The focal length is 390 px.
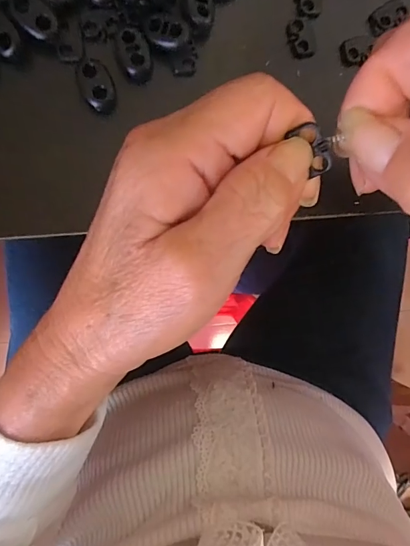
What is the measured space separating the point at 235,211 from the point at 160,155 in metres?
0.026

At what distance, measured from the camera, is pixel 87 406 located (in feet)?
0.502

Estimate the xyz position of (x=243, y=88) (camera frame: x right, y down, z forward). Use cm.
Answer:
(1.2, -5.5, 11.7)

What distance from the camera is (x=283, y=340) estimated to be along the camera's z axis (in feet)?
1.490

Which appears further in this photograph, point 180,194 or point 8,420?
point 8,420

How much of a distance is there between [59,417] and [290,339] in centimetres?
34.3

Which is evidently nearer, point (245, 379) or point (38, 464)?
point (38, 464)

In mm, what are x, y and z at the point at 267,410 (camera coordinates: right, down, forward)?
(45, 99, 278)

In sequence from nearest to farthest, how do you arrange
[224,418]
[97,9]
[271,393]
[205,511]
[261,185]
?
[261,185] < [97,9] < [205,511] < [224,418] < [271,393]

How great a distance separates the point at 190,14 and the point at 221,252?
0.429 ft

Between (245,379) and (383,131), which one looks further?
(245,379)

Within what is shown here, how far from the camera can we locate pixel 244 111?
11.4 centimetres

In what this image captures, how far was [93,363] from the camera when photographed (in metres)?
0.135

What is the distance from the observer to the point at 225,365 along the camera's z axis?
1.061ft

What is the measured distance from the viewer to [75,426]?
0.529ft

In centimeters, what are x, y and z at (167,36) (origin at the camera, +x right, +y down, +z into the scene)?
(-1.7, -10.7, 17.6)

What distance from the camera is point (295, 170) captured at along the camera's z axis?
0.123 metres

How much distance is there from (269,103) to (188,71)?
0.281 ft

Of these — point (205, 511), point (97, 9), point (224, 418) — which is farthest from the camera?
point (224, 418)

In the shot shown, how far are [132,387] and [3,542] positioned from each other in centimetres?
16.4

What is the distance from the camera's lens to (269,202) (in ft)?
0.367

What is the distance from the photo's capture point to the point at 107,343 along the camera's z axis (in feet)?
0.424

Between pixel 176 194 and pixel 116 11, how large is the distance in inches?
4.69
